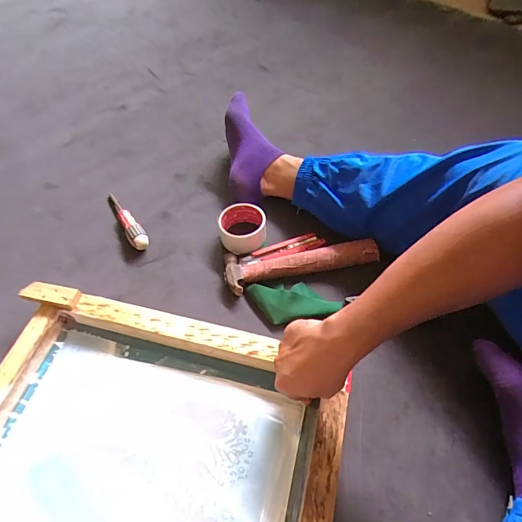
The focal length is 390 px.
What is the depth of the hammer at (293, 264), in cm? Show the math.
Edge pixels: (226, 281), (380, 253)
True size across the line of sight ≈ 26.9 cm
Size in the image = √((380 - 226)² + (281 - 253)²) = 157 px
Distance = focal length × true size / size in the image = 390 × 26.9 / 157 = 66.8 cm
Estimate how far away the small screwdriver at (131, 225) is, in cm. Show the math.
Edge pixels: (111, 193), (145, 250)
True size across the line of sight ≈ 12.6 cm
Size in the image = √((145 - 111)² + (250 - 193)²) = 66 px
Distance = focal length × true size / size in the image = 390 × 12.6 / 66 = 74.5 cm
